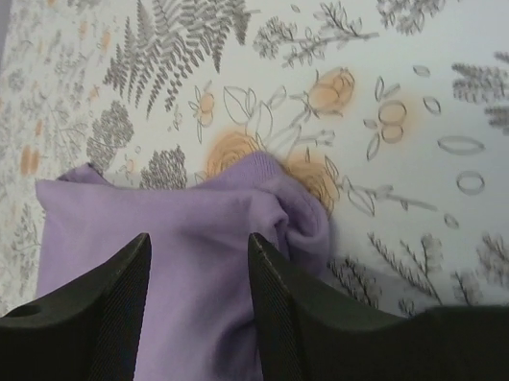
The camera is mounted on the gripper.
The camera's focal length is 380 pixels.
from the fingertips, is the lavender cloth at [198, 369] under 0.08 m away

Yes

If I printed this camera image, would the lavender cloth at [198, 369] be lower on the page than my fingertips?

Yes

